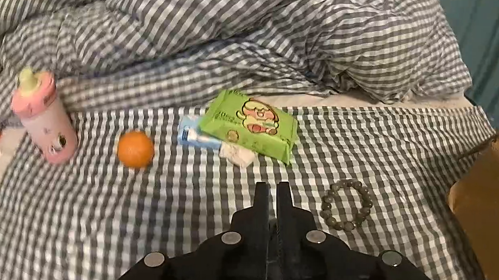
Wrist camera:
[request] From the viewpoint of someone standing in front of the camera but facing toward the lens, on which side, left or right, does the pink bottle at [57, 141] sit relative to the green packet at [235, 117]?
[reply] right
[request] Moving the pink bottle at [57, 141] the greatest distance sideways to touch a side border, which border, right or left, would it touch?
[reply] right
